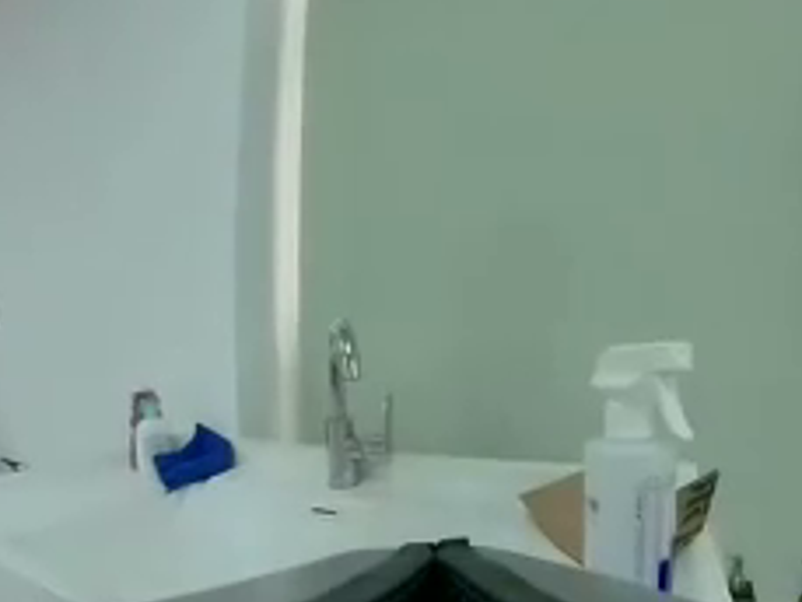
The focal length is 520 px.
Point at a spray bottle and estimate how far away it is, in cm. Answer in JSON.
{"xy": [632, 463], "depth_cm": 31.0}
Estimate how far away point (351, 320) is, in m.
1.077
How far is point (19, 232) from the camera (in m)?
1.258
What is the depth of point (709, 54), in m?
0.875
